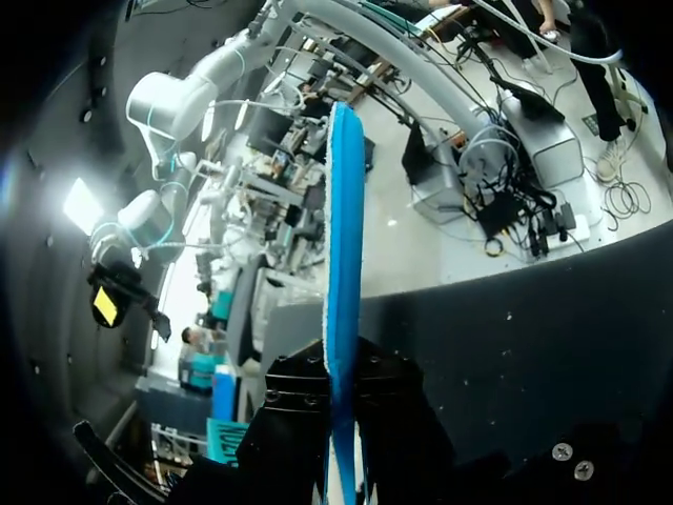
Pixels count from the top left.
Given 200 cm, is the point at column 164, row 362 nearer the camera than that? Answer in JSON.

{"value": false}

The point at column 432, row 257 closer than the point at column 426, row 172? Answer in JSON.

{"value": false}

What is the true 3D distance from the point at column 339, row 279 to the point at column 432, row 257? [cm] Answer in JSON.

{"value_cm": 115.1}

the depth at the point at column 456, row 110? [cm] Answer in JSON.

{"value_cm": 59.2}

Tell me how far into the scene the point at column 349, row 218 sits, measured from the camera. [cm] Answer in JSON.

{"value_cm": 6.8}

